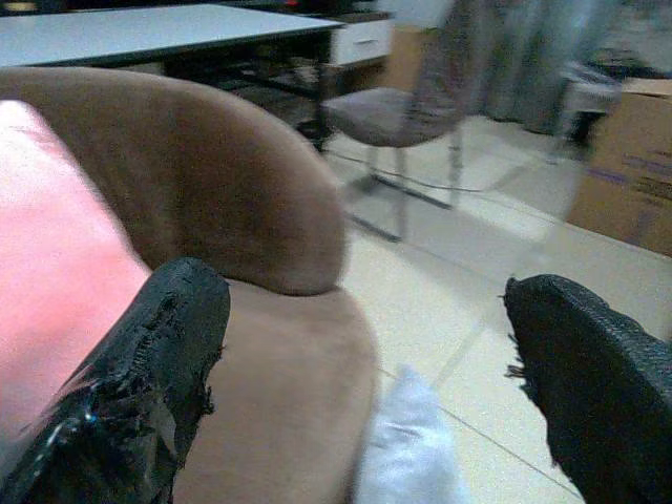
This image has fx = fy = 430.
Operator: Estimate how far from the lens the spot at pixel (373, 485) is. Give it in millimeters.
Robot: 556 mm
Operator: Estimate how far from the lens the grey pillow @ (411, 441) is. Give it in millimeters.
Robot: 595 mm
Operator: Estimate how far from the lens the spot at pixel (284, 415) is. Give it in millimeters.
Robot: 597 mm
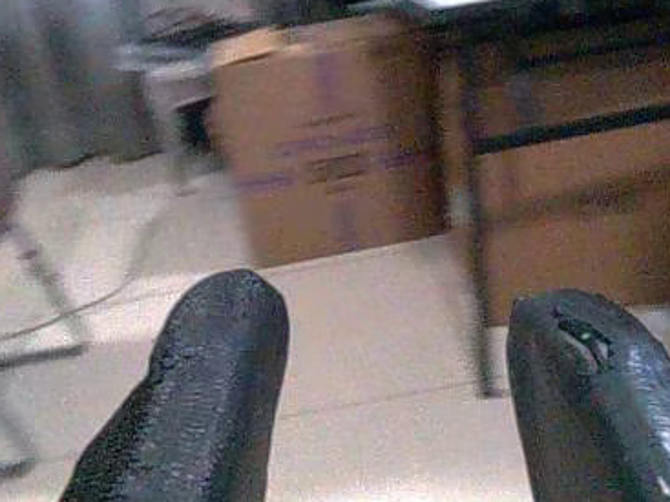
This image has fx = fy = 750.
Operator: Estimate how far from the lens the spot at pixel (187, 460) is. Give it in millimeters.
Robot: 62 mm
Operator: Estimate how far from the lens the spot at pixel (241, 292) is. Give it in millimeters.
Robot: 86 mm
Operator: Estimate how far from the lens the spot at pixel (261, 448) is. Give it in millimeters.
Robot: 76 mm
